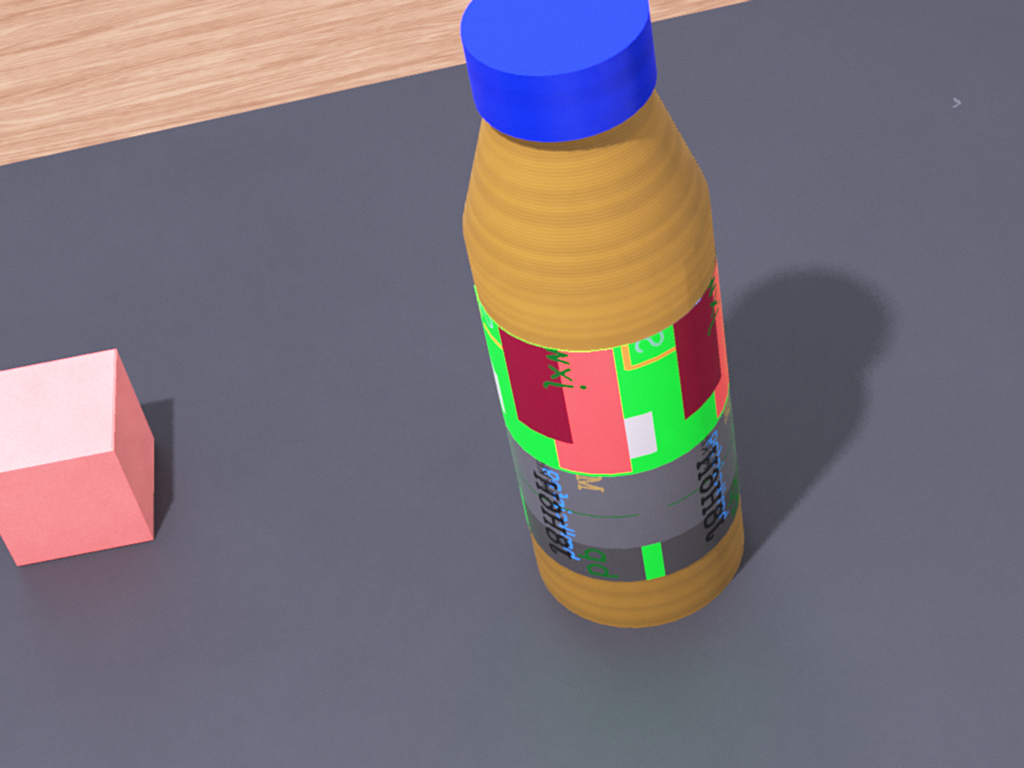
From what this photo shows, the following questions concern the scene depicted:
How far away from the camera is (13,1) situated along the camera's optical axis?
1.85 metres

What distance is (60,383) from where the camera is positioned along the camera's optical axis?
417mm

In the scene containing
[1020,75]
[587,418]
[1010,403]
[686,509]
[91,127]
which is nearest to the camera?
[587,418]

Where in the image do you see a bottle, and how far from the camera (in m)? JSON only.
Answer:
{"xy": [601, 310], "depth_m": 0.325}

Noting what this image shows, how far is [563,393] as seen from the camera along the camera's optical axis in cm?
34.1

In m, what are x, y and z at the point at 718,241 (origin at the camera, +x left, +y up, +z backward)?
(-0.049, 0.034, -0.461)

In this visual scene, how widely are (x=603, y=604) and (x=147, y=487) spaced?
10.8cm

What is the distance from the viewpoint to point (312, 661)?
39.4cm

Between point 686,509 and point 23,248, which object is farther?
point 23,248

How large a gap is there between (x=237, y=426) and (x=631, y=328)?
142mm

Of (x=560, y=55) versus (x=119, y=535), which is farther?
(x=119, y=535)

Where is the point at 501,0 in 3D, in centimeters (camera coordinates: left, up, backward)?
(0.2, 6.1, -31.3)

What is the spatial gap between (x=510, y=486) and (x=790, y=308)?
0.256ft

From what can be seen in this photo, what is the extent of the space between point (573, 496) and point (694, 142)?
0.502ft

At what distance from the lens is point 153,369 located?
46.0 cm

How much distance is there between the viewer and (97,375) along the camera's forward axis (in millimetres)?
417

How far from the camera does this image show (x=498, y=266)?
0.33 metres

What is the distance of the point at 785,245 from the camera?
0.46 meters
